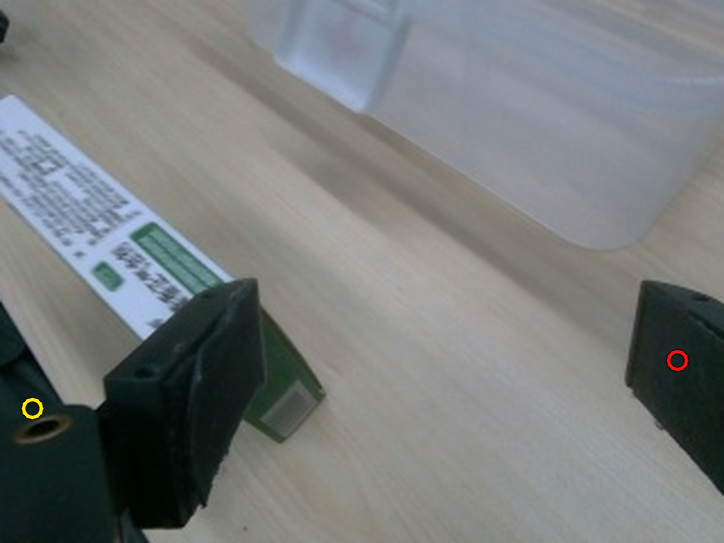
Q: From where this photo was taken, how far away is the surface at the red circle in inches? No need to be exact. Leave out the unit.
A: 3
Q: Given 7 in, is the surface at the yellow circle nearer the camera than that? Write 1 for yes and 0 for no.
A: 0
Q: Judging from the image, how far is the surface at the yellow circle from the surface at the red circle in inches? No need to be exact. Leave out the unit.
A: 15
